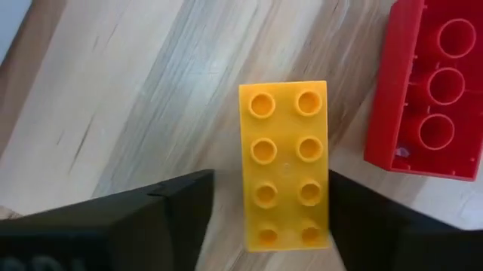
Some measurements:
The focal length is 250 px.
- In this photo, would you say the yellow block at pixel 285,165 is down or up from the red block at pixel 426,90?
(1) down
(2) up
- 1
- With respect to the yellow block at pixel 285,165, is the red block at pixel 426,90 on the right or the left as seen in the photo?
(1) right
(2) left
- 1
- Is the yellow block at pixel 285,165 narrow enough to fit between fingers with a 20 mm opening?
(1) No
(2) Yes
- 1
